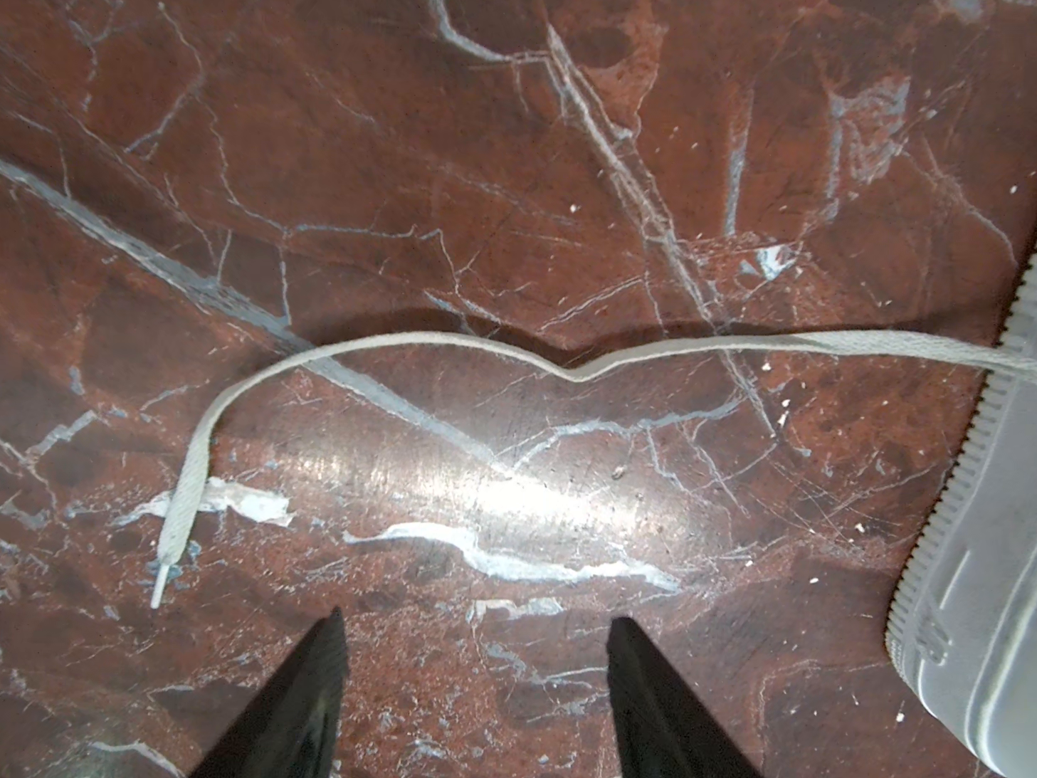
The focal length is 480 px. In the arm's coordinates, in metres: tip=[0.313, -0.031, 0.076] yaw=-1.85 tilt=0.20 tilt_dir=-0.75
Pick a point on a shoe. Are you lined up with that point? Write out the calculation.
Shoe: pixel (1025, 610)
Where the gripper would land: (451, 471)
Offset right in the picture ≈ 0.181 m
Offset up in the picture ≈ -0.037 m
Picture right, in the arm's axes = (cos(yaw), sin(yaw)) = (cos(-1.85), sin(-1.85)) = (-0.276, -0.961)
Picture up, in the arm's axes = (-sin(yaw), cos(yaw)) = (0.961, -0.276)
Move = offset right × picture right + offset up × picture up = 0.181 × (-0.276, -0.961) + (-0.037) × (0.961, -0.276) = (-0.086, -0.164) m
Target = tip + move = (0.313, -0.031) + (-0.086, -0.164) = (0.227, -0.195) m
Distance to move = √((-0.086)² + (-0.164)²) = 0.185 m
Lined up (within 0.02 m)? 0.185 ≥ 0.02, so no
